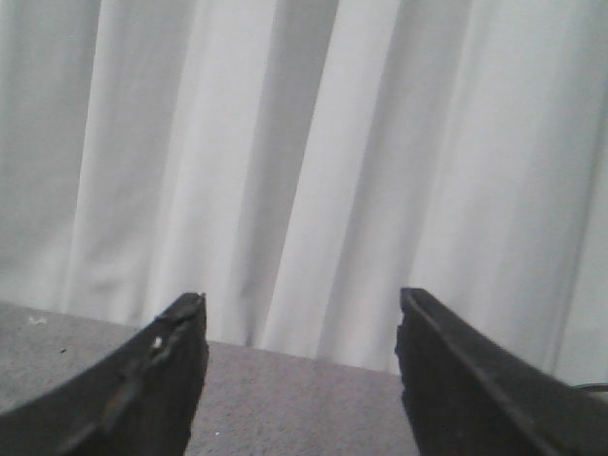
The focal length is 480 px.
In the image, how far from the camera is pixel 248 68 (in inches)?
22.42

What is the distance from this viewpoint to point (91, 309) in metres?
0.68

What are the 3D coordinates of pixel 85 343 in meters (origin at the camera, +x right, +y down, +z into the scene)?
(-0.272, 0.143, 0.608)

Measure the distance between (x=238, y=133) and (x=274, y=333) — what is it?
27.2cm

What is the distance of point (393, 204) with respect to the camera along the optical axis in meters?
0.61

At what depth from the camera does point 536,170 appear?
546 mm

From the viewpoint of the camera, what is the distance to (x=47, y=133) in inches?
24.60

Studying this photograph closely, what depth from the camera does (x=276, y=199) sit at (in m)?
0.62

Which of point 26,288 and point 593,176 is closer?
point 593,176

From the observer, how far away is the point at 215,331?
2.177 feet

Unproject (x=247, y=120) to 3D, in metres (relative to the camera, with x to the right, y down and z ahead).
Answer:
(-0.070, -0.132, 0.583)

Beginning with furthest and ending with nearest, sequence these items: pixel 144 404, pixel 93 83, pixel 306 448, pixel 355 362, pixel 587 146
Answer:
pixel 355 362 > pixel 93 83 > pixel 587 146 > pixel 306 448 > pixel 144 404

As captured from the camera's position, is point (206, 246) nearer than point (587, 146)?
No

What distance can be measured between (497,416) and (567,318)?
0.63m

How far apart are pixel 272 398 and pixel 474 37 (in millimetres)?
479

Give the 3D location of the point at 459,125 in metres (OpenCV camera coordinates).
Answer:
(0.189, -0.125, 0.584)

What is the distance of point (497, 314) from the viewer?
1.962 feet

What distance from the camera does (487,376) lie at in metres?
0.07

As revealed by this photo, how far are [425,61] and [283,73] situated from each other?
0.563 ft

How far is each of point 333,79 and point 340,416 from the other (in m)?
0.38

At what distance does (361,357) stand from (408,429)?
0.430 feet

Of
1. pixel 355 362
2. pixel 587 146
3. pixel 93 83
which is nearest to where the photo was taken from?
pixel 587 146
